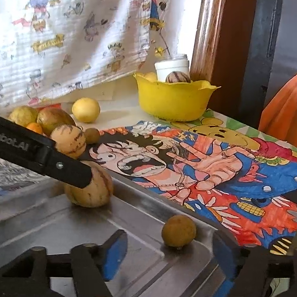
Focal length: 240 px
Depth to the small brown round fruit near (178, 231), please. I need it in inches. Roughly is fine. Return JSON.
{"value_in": 7}

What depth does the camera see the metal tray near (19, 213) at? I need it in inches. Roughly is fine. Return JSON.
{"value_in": 8}

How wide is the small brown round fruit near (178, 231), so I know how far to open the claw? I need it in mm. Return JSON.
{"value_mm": 30}

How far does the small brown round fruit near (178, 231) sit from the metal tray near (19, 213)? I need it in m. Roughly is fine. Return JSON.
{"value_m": 0.15}

